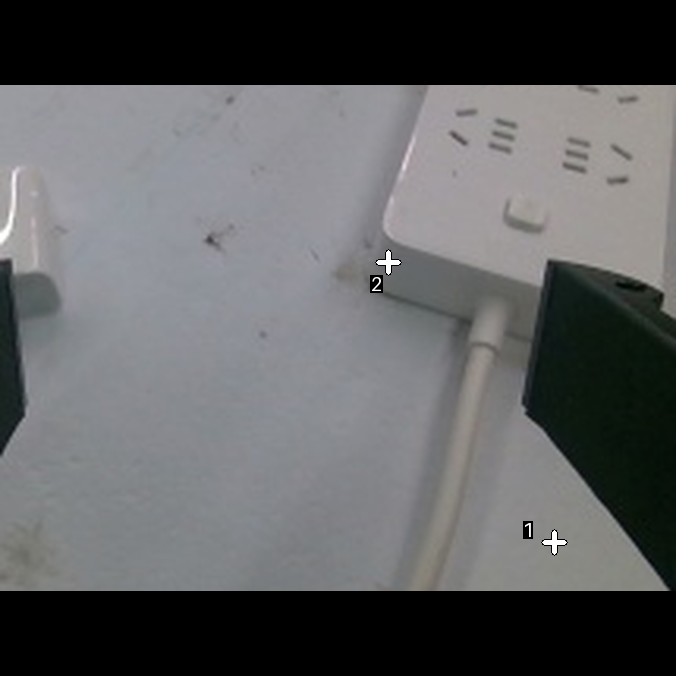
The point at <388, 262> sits 23.1 cm from the camera.
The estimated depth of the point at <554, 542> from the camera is 21.1 cm.
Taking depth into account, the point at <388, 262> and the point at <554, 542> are 9.6 cm apart.
